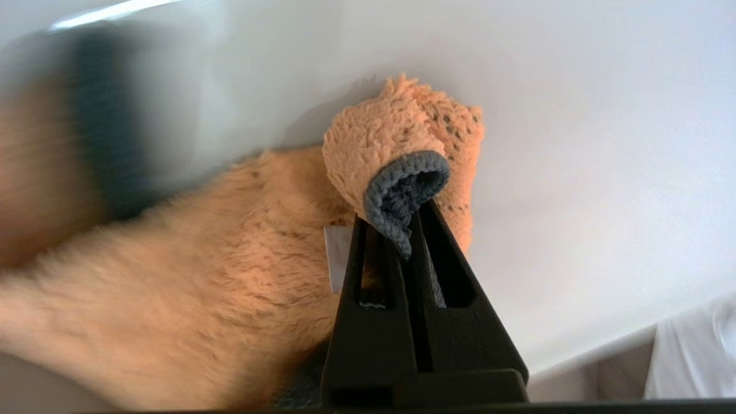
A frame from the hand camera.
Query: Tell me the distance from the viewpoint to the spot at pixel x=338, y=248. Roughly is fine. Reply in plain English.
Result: 129 mm from the camera.
